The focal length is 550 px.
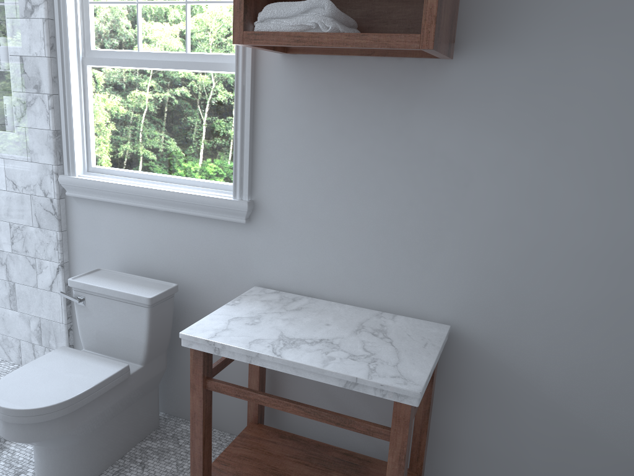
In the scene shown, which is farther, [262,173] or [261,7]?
[262,173]

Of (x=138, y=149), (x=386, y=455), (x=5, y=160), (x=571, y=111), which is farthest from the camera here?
(x=138, y=149)

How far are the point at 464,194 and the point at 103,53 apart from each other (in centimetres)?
172

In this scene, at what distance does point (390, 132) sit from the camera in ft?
6.54

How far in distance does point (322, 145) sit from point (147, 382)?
1.27 meters

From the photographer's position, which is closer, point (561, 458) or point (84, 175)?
point (561, 458)

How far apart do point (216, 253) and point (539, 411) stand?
1429 millimetres

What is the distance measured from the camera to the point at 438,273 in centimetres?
204

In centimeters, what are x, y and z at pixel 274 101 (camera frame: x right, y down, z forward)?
(-17, -53, 214)

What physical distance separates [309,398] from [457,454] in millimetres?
645

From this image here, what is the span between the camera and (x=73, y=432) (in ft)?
6.72

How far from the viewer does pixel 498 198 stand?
6.23 ft

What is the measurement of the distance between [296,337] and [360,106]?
2.83 ft

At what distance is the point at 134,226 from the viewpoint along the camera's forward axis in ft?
8.32

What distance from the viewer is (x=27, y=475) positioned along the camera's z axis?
2237 mm

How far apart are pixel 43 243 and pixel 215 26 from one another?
10489mm

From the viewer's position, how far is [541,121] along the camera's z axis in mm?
1798

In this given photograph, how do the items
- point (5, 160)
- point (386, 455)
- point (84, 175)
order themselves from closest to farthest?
point (386, 455), point (84, 175), point (5, 160)

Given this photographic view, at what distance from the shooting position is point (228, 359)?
2.09 metres

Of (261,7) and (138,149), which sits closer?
(261,7)

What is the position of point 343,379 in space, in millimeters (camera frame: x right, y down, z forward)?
(79, 424, 1653)

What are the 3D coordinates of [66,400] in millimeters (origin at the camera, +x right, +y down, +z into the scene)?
(-898, 580, 1968)

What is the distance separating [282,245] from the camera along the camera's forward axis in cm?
227
